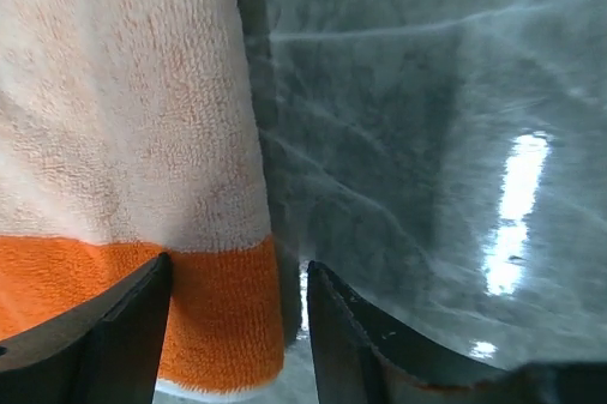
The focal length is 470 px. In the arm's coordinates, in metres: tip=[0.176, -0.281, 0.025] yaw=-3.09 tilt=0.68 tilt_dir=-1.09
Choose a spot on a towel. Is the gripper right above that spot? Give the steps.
Towel: at (67, 133)
Where the gripper would land: (237, 269)
Error right in the image ≈ -0.056 m
Error up in the image ≈ 0.041 m
Image right, in the arm's axes = (cos(yaw), sin(yaw)) = (cos(-3.09), sin(-3.09)) = (-0.999, -0.052)
Image up, in the arm's axes = (-sin(yaw), cos(yaw)) = (0.052, -0.999)
Move = error right × image right + error up × image up = -0.056 × (-0.999, -0.052) + 0.041 × (0.052, -0.999) = (0.058, -0.038) m
Goal = tip + move = (0.176, -0.281) + (0.058, -0.038) = (0.234, -0.319) m
Length of the move = √(0.058² + (-0.038)²) = 0.069 m
Lined up (within 0.02 m)? 0.069 ≥ 0.02, so no
